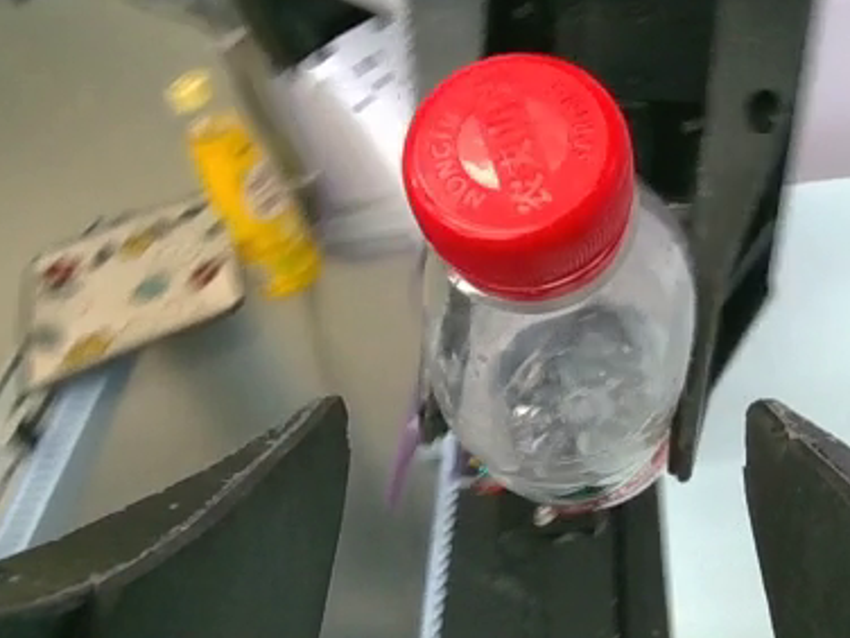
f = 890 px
### If a report wrongly lists one of the red cap seen at [521, 148] or the taller yellowish-labelled bottle seen at [243, 186] as the larger, which one does it list?
Options: the red cap | the taller yellowish-labelled bottle
the red cap

### If depth is the z coordinate along the optical axis, pointing away from the lens, is the depth of the red cap seen at [521, 148] lower than that of the taller yellowish-labelled bottle seen at [243, 186]?
Options: no | yes
yes

### Answer false or true: the red cap seen at [521, 148] would be the shorter one if set beside the taller yellowish-labelled bottle seen at [243, 186].
Options: false | true
true

### Suppose the red cap seen at [521, 148] is centered in the frame; which way should the camera turn to center the taller yellowish-labelled bottle seen at [243, 186] instead, left or right?
Options: right | left
left

### If a robot wrongly reported which side of the taller yellowish-labelled bottle seen at [243, 186] the red cap seen at [521, 148] is on, what did it report, left or right?
Options: right | left
left

